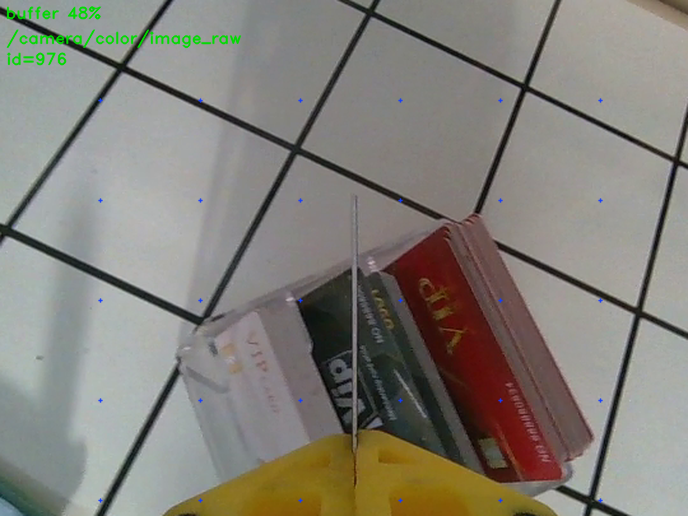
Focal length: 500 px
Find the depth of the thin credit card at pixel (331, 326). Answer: 18.6 centimetres
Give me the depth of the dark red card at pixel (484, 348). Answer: 16.7 centimetres
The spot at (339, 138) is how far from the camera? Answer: 26.8 centimetres
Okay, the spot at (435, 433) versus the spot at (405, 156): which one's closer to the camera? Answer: the spot at (435, 433)
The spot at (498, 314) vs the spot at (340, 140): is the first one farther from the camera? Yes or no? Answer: no
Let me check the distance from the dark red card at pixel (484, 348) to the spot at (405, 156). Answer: 13.5 centimetres
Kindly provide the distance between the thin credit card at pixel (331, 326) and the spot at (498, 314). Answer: 6.0 centimetres
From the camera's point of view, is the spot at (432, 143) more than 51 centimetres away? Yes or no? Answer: no
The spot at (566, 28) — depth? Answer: 31.4 centimetres
